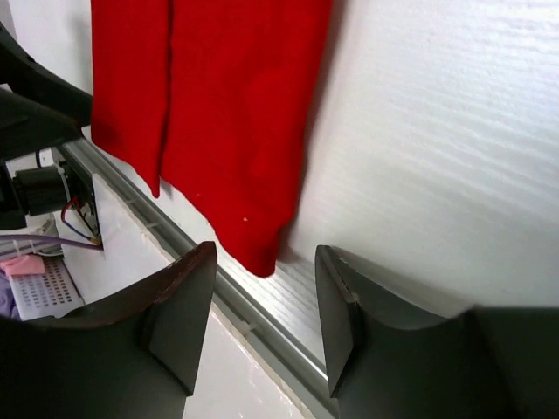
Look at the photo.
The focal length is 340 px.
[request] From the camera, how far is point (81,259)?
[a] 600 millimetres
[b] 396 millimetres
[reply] a
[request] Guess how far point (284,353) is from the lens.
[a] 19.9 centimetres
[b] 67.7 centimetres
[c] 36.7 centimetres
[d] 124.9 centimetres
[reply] a
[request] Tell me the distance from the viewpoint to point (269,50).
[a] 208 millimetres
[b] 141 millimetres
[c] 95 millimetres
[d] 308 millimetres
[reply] b
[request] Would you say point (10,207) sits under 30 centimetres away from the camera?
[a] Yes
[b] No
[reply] b
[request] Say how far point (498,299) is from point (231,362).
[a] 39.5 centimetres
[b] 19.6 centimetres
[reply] b
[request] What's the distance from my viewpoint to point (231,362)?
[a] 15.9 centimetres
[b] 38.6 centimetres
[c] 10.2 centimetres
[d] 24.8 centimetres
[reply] d
